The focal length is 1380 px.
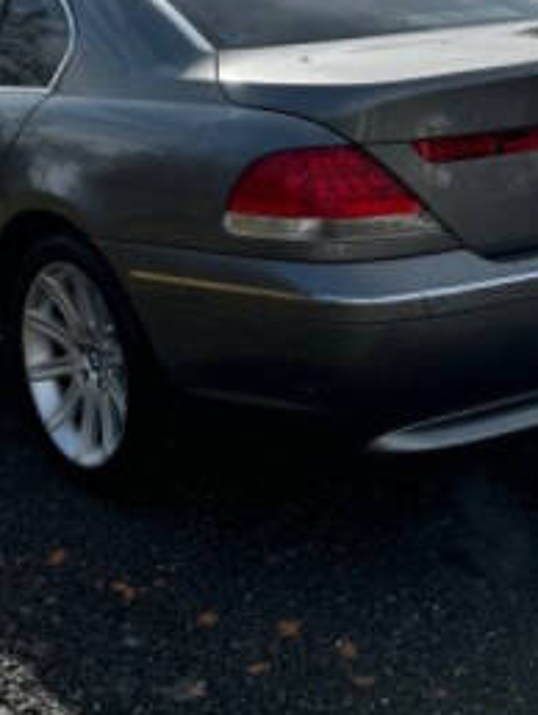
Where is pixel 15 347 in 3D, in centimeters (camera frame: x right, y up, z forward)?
(-73, 3, 401)

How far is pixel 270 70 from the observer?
319 centimetres

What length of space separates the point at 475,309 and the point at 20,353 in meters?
1.54

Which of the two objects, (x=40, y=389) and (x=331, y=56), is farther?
(x=40, y=389)

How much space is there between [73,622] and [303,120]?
125 centimetres

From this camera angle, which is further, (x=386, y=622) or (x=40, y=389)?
(x=40, y=389)

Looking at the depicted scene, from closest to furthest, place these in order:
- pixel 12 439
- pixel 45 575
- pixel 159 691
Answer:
pixel 159 691 → pixel 45 575 → pixel 12 439

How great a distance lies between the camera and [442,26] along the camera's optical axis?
366 centimetres

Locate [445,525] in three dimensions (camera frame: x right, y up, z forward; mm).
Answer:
(452, -427, 3614)

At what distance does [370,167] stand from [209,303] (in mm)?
508

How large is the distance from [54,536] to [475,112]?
158 centimetres

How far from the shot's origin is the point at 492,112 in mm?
3024

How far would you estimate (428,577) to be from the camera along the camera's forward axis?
3335mm

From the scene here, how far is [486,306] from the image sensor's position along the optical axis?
9.77 ft

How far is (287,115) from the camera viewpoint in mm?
3009

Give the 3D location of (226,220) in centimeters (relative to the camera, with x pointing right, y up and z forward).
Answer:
(-10, 31, 308)

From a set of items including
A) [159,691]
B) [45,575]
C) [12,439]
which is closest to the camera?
[159,691]

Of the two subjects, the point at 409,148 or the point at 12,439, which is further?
the point at 12,439

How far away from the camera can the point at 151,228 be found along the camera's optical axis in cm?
329

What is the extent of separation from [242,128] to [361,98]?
0.29 m

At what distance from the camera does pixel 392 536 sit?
3.58 m

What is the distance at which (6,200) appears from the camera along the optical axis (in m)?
3.84

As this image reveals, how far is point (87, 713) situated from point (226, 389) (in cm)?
79
